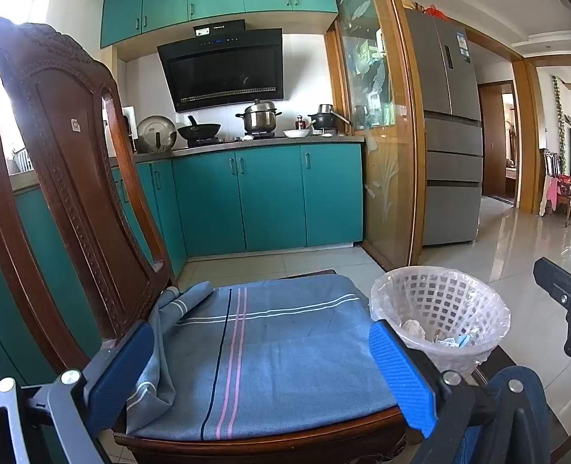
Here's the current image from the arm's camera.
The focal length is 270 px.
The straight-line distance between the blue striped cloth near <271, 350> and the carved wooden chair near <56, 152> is 44.1 centimeters.
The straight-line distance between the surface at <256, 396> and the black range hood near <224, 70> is 204.3 centimeters.
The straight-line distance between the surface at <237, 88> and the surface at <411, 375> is 218.2 centimeters.
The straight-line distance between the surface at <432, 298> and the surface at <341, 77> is 193.1 centimeters.
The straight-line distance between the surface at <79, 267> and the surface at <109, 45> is 208.1 centimeters.
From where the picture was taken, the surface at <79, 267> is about 27.0 centimeters away.
